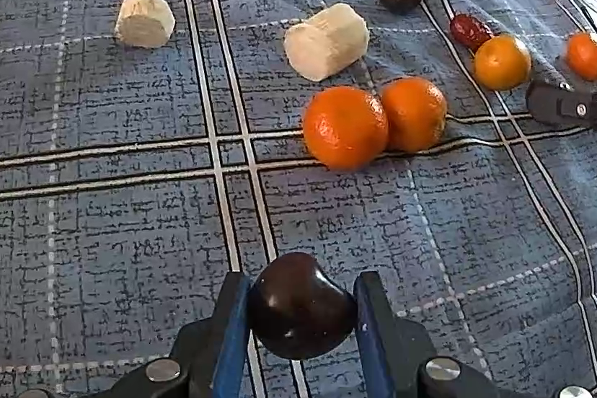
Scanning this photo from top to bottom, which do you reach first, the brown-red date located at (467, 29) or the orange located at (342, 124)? The brown-red date.
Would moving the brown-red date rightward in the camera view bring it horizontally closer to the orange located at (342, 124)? No.
